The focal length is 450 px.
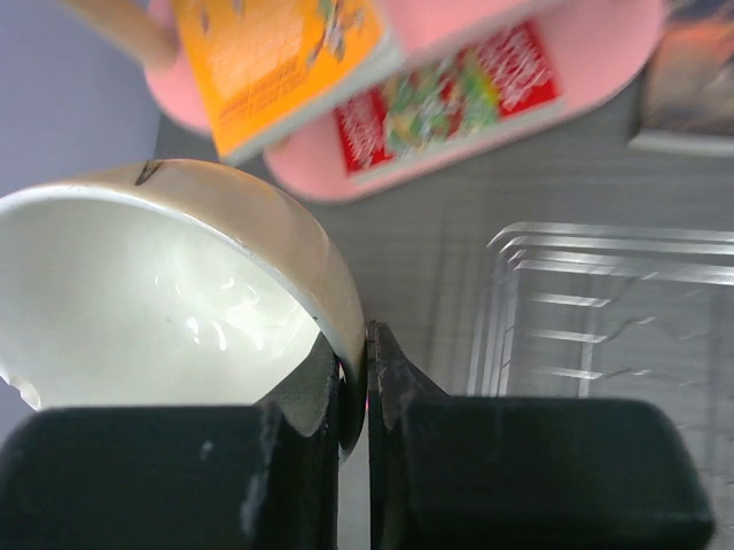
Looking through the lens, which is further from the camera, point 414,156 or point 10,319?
point 414,156

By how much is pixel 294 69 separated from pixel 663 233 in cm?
32.5

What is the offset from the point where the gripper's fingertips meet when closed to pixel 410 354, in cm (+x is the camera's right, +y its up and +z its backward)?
(4.4, -5.6, -28.5)

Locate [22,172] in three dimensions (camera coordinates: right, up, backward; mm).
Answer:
(-351, 107, -452)

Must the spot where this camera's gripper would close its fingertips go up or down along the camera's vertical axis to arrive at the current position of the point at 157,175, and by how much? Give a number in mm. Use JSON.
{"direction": "up", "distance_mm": 42}

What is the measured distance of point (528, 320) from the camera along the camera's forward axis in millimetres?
403

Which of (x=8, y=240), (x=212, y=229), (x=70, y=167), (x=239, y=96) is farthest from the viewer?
(x=70, y=167)

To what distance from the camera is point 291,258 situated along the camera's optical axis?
106 mm

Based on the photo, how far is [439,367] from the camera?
42.4 cm

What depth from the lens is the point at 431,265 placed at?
0.439 m

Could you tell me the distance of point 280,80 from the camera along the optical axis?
277 mm

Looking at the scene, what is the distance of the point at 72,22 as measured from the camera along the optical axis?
0.491 m

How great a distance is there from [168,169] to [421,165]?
33.5 cm

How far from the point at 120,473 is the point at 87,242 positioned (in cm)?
13.0

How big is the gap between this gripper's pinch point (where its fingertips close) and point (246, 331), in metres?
0.049

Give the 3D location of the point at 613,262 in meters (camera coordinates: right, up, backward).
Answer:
(0.212, 0.013, -0.387)

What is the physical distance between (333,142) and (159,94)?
0.167 m

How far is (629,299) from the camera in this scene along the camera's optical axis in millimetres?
379

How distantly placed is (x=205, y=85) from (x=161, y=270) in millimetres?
191

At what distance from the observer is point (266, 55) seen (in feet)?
0.929

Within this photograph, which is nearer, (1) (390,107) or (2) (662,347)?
(2) (662,347)

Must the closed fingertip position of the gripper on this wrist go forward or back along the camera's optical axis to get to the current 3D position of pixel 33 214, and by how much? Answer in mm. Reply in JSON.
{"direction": "back", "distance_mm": 34}

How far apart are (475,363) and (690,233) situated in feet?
0.690

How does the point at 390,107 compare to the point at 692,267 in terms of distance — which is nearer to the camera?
the point at 692,267

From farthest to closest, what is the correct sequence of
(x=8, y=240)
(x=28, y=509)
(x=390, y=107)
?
1. (x=390, y=107)
2. (x=8, y=240)
3. (x=28, y=509)

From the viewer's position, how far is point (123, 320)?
6.28 inches

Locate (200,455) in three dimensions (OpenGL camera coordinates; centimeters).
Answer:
(-1.2, -1.3, -3.2)
